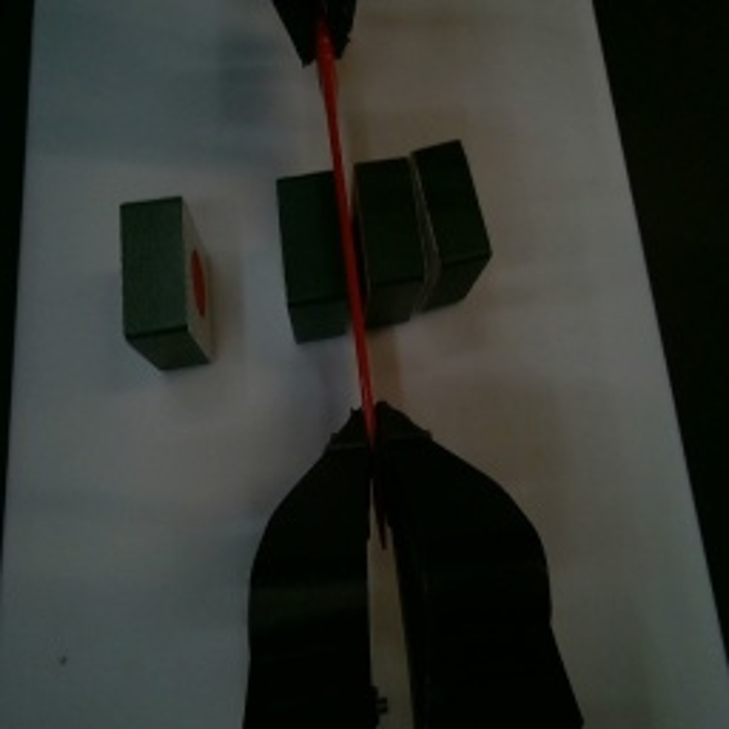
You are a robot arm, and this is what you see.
- Is the spot at pixel (451, 254) in excess of 300mm from the lens?
[A] No
[B] Yes
- [A]
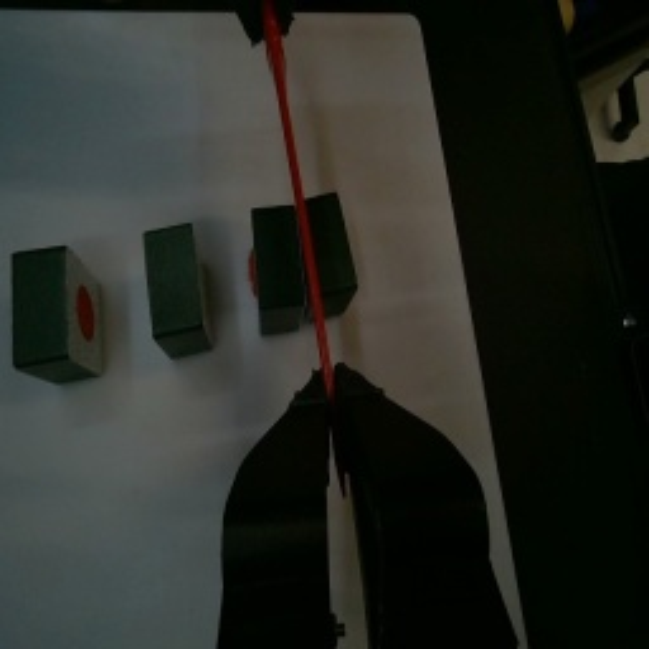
- Is the spot at pixel (150, 510) in excess of 94mm from the lens?
[A] Yes
[B] No
- [A]
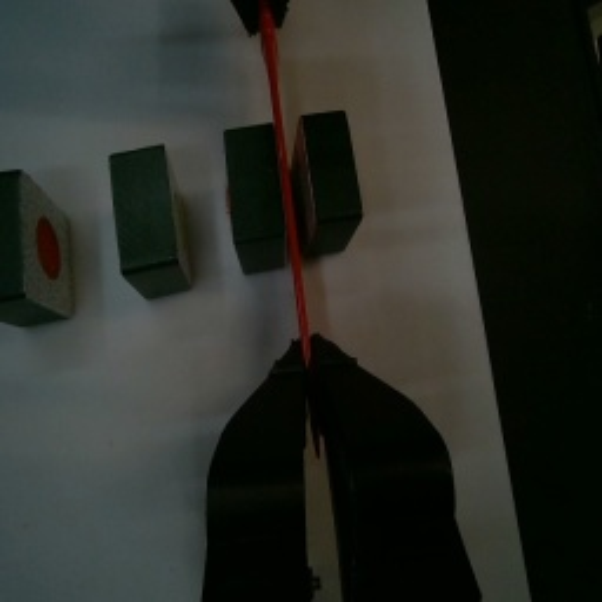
- Is the spot at pixel (485, 114) in excess of 400mm from the lens?
[A] Yes
[B] No
- [B]
